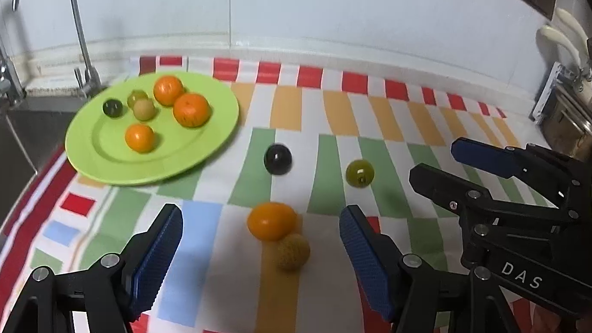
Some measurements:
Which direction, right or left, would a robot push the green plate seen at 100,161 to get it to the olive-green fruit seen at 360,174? right
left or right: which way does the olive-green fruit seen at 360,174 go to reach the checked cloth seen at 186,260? left
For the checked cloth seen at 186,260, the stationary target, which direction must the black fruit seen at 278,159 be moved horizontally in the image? left
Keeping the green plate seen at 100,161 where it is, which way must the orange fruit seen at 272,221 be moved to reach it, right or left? left
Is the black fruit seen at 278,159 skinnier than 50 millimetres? yep
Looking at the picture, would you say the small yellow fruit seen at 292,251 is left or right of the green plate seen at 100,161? right
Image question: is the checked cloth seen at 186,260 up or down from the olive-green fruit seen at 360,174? down
